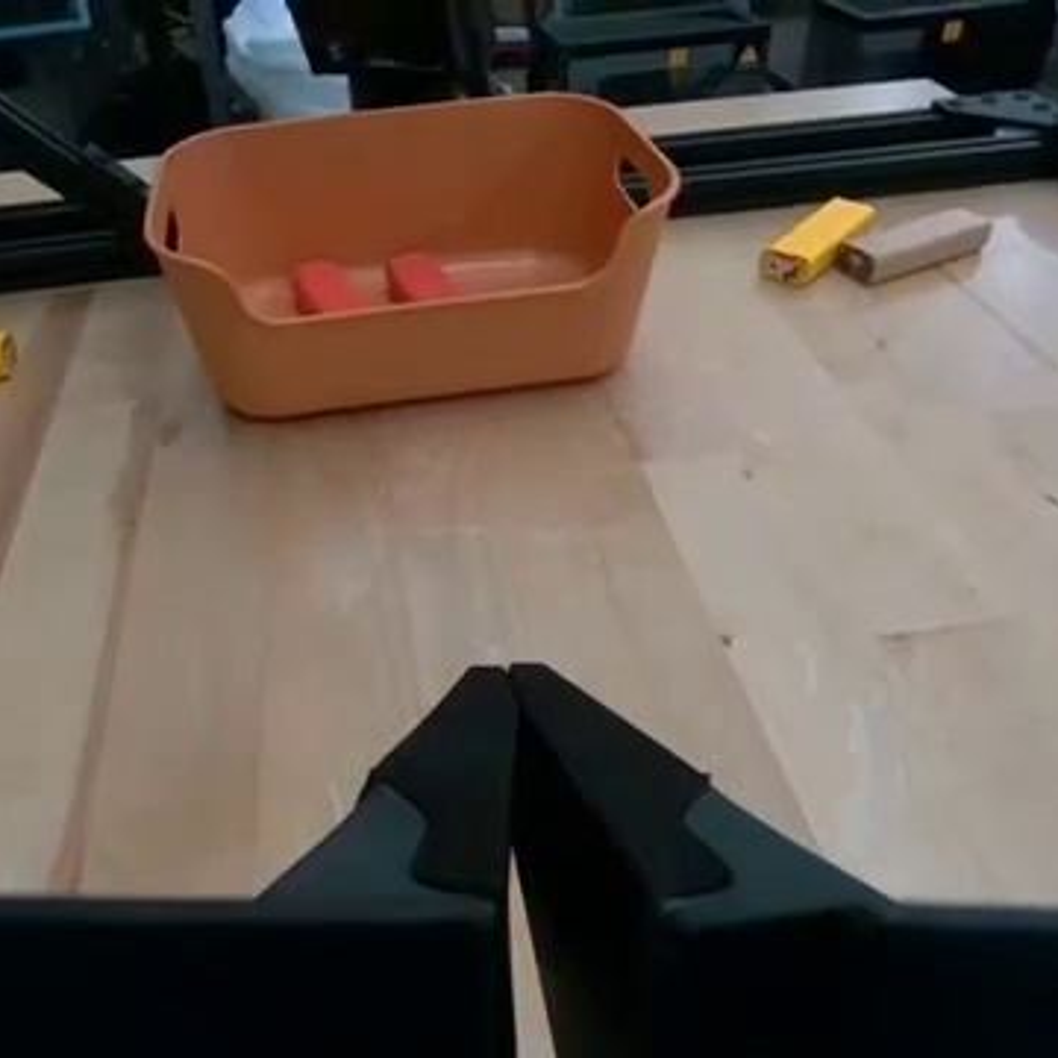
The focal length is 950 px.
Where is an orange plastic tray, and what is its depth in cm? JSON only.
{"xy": [404, 354], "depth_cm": 36.8}
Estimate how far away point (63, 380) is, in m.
0.43
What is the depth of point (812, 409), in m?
0.37
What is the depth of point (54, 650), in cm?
30.3
